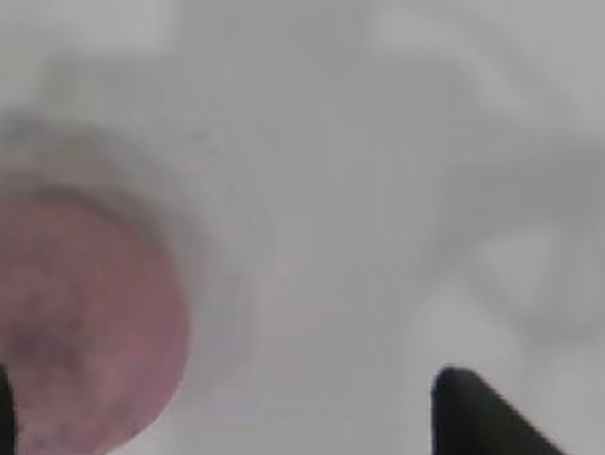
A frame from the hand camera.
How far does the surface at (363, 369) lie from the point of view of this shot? 10.9 inches
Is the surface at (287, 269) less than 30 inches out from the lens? yes
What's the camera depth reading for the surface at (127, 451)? 10.9 inches
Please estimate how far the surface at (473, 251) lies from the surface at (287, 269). 1.9 inches
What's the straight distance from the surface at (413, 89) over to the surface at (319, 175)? 1.3 inches
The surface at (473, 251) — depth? 10.6 inches
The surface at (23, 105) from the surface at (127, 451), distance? 3.8 inches
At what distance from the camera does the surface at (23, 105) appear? 9.9 inches
